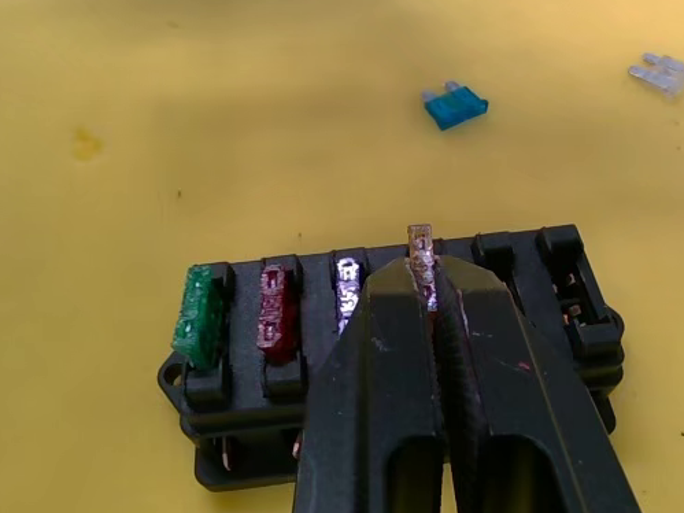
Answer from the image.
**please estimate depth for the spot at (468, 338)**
about 0.070 meters

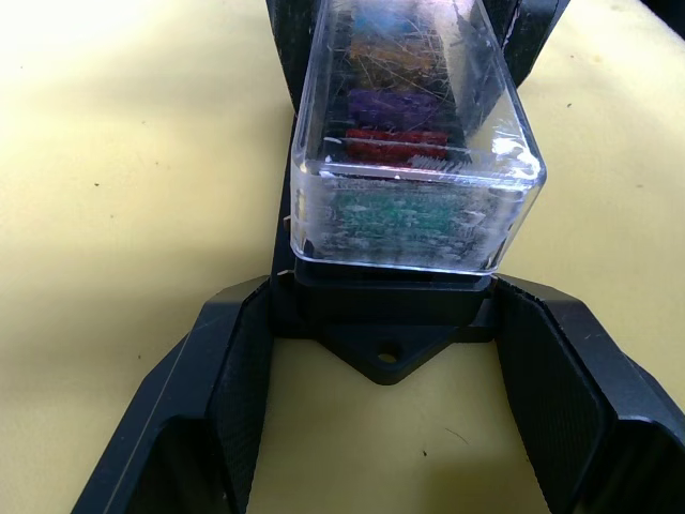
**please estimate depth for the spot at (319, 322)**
about 0.087 meters

